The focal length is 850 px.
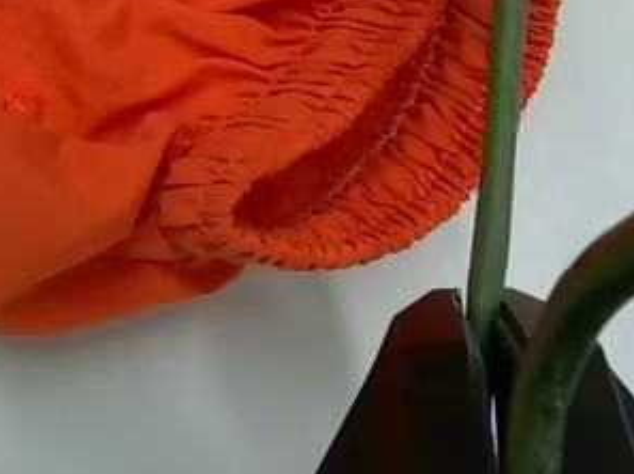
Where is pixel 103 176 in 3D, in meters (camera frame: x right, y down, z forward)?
(-0.029, -0.008, 0.120)

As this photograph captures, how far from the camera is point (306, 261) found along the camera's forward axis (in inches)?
4.75

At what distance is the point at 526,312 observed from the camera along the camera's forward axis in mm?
79

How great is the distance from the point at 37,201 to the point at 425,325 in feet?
0.20

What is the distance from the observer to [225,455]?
0.16 m

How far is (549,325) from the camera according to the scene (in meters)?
0.06

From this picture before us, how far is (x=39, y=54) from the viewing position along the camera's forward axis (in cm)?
13.1

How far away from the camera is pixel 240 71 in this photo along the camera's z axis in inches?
5.39

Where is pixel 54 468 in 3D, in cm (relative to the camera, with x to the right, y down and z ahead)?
(-4.4, 3.9, 14.4)

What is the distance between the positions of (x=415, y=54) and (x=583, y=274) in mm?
87

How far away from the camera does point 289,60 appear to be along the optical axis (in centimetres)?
14.0

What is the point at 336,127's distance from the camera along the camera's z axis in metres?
0.13

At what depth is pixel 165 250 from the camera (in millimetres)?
125

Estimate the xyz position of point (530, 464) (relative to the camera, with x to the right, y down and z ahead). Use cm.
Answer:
(1.6, 1.7, 6.2)

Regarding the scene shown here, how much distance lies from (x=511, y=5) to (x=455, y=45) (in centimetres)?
5.3

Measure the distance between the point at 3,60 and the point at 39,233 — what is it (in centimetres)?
3.0
